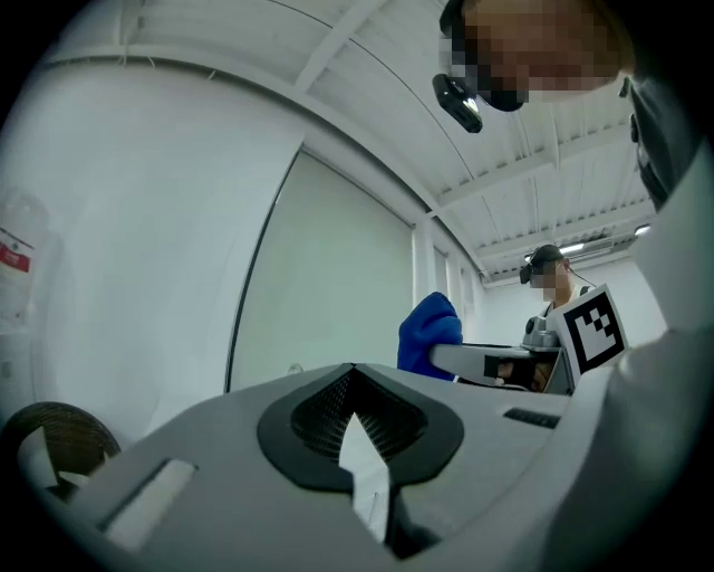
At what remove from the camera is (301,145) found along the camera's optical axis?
3.836ft

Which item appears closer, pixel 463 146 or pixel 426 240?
pixel 463 146

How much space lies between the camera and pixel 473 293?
9.950ft

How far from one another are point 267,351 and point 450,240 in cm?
285.8

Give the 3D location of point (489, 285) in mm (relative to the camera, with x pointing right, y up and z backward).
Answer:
(3402, -72, -3728)

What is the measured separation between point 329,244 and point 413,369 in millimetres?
1126

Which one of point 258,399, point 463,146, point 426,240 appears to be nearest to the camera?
point 258,399

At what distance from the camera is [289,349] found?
0.869 m

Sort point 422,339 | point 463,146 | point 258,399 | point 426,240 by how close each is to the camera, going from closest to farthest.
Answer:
point 258,399
point 422,339
point 463,146
point 426,240

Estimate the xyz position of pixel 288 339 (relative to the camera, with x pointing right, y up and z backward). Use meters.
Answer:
(-0.390, -0.316, -0.878)

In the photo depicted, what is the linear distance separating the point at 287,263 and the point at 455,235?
8.432ft

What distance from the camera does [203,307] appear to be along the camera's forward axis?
0.524 metres

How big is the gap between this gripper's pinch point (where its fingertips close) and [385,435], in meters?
0.048

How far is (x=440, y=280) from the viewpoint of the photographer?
2.415 meters

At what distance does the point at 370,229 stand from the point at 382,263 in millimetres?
335

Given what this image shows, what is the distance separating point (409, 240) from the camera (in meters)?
2.025

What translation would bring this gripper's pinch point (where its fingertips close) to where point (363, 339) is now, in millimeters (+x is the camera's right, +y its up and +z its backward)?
(31, -375, -1129)

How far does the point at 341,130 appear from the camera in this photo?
3.723ft

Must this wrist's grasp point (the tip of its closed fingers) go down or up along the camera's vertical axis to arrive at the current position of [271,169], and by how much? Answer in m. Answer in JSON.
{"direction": "up", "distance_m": 0.723}

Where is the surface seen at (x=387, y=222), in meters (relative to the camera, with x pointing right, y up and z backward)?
(0.324, 0.654, -1.767)

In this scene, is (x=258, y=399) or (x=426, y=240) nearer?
(x=258, y=399)

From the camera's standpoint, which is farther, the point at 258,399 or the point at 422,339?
the point at 422,339

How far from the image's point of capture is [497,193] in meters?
1.691

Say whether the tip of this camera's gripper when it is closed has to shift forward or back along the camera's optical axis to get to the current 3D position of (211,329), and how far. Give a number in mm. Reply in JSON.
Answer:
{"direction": "forward", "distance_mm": 420}

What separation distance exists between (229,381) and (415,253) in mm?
2112

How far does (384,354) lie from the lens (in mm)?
1358

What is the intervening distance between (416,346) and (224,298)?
742mm
